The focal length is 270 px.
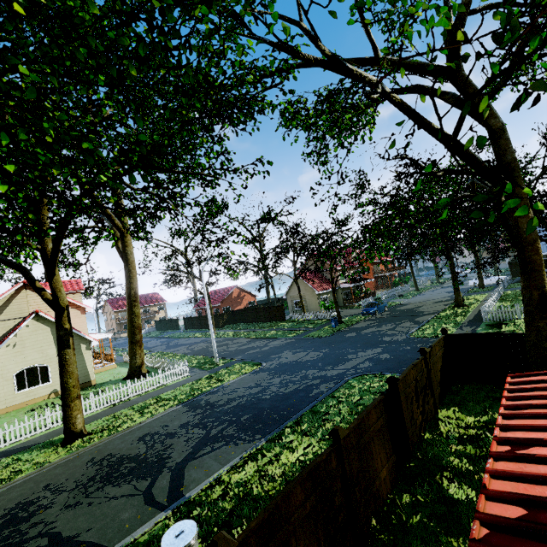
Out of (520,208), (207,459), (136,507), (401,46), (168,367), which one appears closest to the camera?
(520,208)

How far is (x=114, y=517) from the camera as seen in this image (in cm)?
745

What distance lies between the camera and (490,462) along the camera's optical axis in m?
2.17

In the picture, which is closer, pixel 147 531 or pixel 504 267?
pixel 147 531

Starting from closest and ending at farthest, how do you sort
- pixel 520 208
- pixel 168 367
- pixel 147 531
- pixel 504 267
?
pixel 520 208 → pixel 147 531 → pixel 168 367 → pixel 504 267

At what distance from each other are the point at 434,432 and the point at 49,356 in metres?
25.0

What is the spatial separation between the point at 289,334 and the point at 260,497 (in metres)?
22.5

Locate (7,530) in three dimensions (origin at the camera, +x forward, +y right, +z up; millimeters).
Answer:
(7695, -7491, -7226)

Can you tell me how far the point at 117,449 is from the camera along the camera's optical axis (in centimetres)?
1116

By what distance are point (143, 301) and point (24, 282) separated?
5249 cm

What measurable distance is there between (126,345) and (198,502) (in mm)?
46350

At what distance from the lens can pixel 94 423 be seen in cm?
1416

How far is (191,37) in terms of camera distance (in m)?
9.15

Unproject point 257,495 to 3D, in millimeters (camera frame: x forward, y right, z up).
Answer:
(7203, -416, -5841)

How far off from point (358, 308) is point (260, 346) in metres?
19.3

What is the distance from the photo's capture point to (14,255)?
19.1 meters

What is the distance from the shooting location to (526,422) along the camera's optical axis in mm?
2535

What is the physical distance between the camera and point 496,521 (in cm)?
167

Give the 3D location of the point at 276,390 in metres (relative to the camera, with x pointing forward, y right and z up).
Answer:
(14.46, 0.16, -6.17)

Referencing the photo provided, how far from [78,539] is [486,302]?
90.5 ft

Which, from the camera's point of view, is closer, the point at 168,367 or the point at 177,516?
the point at 177,516

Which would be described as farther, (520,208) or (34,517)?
(34,517)

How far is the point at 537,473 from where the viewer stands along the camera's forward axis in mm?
1911
